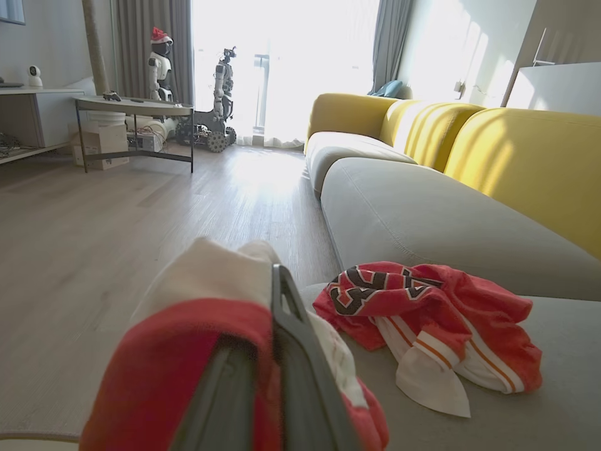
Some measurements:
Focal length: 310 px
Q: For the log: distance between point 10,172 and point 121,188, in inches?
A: 32.1
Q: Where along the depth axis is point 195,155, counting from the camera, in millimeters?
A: 2960
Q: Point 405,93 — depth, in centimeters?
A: 327.3
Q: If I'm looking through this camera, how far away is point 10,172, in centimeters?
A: 182.9
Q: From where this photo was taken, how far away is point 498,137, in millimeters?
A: 1331
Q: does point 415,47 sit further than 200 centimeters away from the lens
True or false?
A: true
